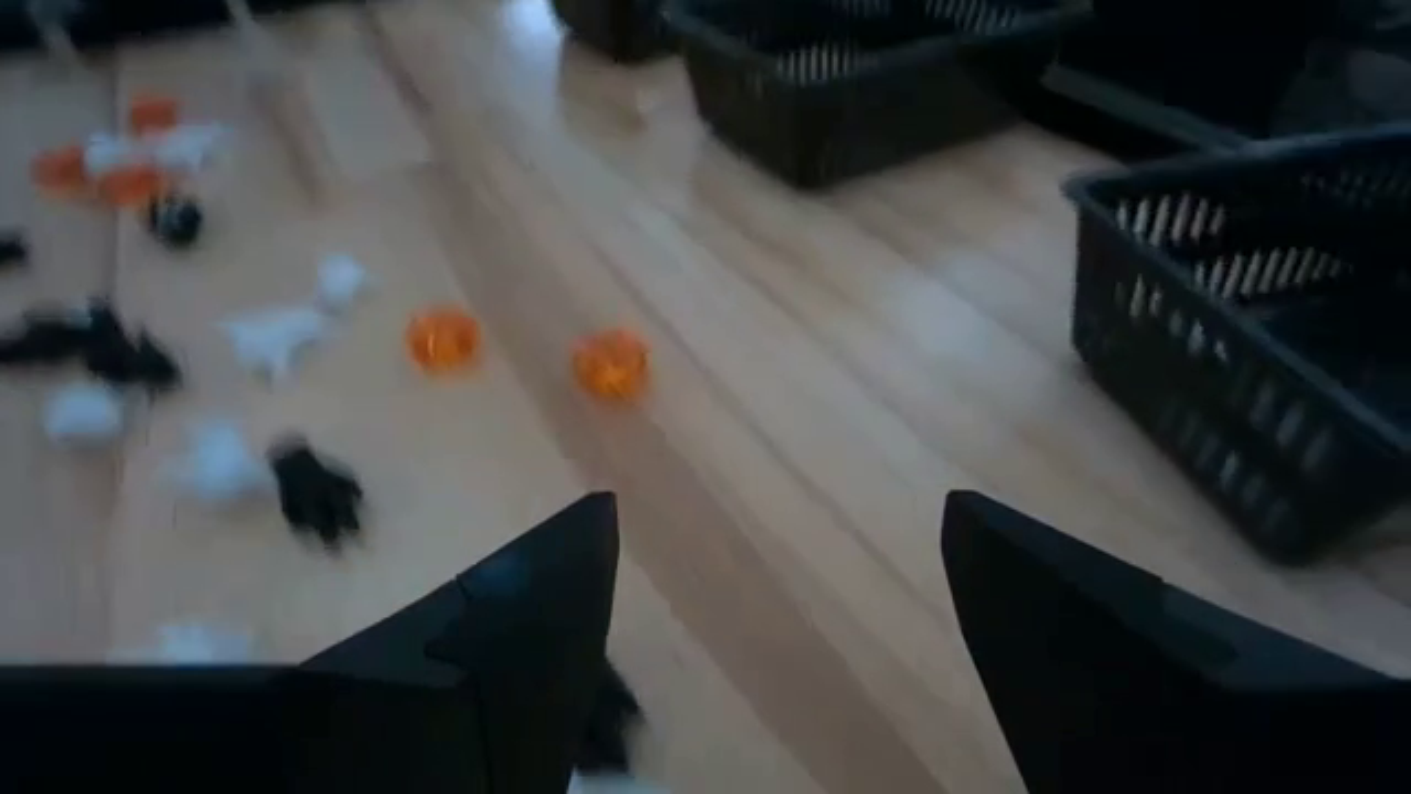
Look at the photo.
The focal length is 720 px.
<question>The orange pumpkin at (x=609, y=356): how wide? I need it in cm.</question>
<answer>2.2 centimeters</answer>
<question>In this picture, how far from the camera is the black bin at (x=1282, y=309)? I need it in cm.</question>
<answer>23.2 centimeters</answer>
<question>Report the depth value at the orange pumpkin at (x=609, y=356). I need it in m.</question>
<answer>0.215 meters</answer>
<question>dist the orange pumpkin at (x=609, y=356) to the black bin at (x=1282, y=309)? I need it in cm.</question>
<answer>21.8 centimeters</answer>
